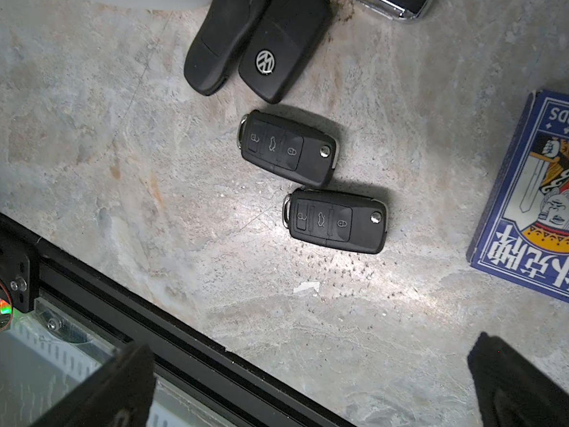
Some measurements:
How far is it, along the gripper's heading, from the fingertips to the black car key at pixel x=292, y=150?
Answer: Looks like 13.8 cm.
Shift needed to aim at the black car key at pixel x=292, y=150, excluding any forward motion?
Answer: Adjust 1.3 cm to the left and 3.2 cm up.
